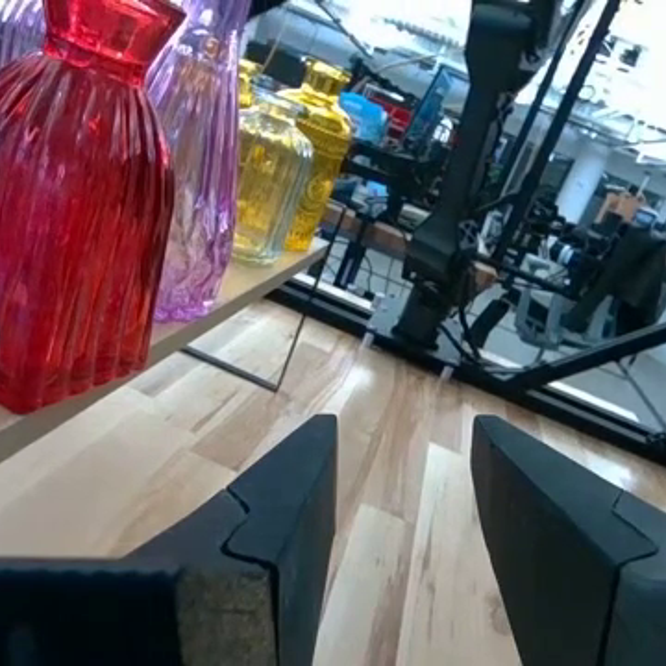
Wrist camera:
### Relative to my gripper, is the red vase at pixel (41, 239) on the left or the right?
left

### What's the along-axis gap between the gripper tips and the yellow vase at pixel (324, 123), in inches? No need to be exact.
12

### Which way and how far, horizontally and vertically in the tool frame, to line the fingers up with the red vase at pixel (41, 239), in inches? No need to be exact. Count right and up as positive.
(-4, 1)

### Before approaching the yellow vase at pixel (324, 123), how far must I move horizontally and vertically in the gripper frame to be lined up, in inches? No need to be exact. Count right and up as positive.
(-1, 2)

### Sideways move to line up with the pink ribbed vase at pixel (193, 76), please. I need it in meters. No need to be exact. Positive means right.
-0.07

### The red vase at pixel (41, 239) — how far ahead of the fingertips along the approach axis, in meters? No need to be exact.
0.06

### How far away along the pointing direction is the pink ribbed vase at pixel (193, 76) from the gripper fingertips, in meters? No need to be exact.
0.15

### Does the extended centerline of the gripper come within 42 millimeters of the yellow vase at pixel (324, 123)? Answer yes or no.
No

